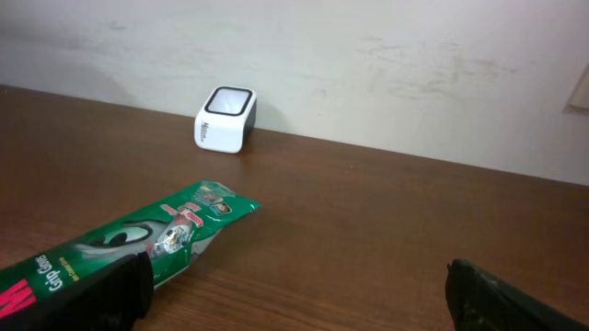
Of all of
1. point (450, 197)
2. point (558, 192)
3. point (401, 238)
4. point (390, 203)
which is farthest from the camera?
point (558, 192)

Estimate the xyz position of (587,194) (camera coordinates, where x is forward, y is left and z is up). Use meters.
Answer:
(0.537, -0.536, -0.055)

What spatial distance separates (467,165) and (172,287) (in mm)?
574

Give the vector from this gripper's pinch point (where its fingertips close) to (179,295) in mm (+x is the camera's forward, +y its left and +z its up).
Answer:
(187, 107, -90)

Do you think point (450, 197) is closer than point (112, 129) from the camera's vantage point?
Yes

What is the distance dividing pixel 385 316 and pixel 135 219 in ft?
0.914

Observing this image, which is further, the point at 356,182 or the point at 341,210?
the point at 356,182

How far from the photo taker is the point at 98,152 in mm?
509

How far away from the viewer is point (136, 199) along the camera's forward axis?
406 millimetres

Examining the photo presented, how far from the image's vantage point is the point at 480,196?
0.496 metres

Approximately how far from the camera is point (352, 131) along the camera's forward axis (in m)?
0.619

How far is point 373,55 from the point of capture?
1.775 feet

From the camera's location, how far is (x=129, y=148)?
53.0 cm

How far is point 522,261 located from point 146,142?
611mm

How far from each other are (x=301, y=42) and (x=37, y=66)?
66.4 cm

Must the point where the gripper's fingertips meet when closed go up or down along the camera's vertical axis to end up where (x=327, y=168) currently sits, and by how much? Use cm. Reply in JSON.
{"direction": "up", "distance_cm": 2.7}

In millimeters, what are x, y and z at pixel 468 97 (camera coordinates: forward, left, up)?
(537, -320, 120)

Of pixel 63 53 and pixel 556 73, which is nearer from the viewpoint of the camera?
pixel 556 73

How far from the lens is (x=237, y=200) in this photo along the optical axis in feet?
1.132

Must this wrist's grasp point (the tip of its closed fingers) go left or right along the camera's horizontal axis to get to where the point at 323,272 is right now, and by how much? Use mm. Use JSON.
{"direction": "right", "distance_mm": 34}

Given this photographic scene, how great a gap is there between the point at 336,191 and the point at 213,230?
0.223m

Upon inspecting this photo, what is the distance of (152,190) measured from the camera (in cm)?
42.6

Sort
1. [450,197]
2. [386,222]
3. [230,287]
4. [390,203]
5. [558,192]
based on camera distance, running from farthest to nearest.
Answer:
[558,192] → [450,197] → [390,203] → [386,222] → [230,287]

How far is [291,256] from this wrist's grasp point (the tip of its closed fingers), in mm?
254

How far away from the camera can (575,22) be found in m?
0.453

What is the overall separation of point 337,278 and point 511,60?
0.468 m

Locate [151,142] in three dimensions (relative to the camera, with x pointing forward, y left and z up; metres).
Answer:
(0.559, 0.264, 0.042)
